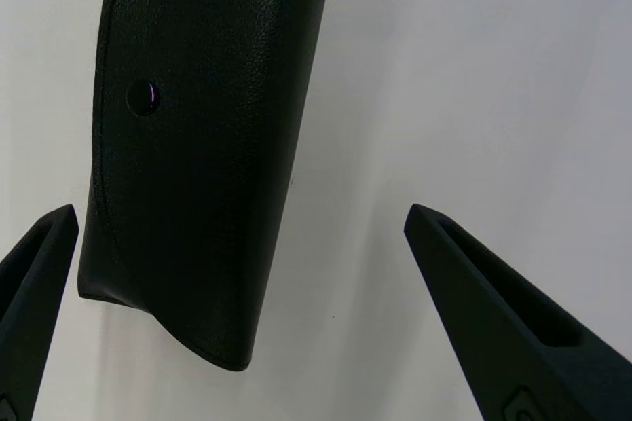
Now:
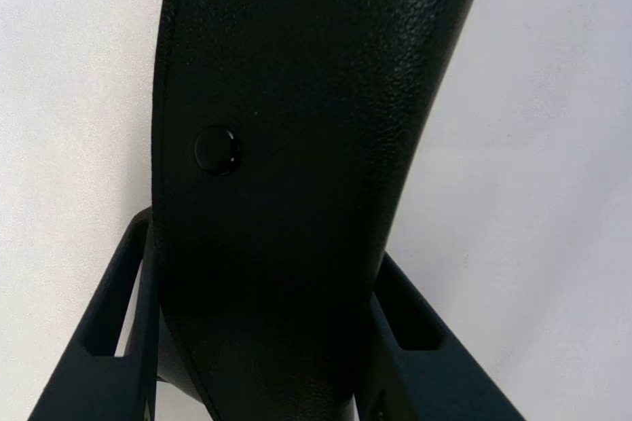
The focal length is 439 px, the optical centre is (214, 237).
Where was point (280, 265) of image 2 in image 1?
[212, 175]
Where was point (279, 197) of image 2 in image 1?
[203, 122]
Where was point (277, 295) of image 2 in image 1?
[213, 200]
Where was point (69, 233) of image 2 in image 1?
[64, 193]
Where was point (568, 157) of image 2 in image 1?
[455, 93]
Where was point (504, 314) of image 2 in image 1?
hidden
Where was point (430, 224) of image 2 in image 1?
[353, 159]
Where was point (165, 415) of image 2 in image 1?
[158, 352]
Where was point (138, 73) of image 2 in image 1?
hidden
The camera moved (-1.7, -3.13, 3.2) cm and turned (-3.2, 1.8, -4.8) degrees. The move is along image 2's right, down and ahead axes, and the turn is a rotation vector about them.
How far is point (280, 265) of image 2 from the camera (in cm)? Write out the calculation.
Match in image 1: (212, 175)
Lens distortion: small
With the camera's turn undone = (212, 175) rotated by (3.2, -1.8, 4.8) degrees = (204, 149)
Shift in y = 149 - 265 = -116 px
Pixels from centre = 149 - 237 = -88 px
Depth = (focal length * move down - pixels from centre * move ahead) / shift = (439 * (-3.13) - (-88) * 3.2) / (-116) = (-1374.07 - (-281.6)) / (-116) = -1092.47 / (-116) = 9.4 cm
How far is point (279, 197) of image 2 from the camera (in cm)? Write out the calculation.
Match in image 1: (203, 122)
Lens distortion: small
With the camera's turn undone = (203, 122) rotated by (3.2, -1.8, 4.8) degrees = (200, 94)
Shift in y = 94 - 197 = -103 px
Pixels from centre = 94 - 237 = -143 px
Depth = (focal length * move down - pixels from centre * move ahead) / shift = (439 * (-3.13) - (-143) * 3.2) / (-103) = (-1374.07 - (-457.6)) / (-103) = -916.47 / (-103) = 8.9 cm
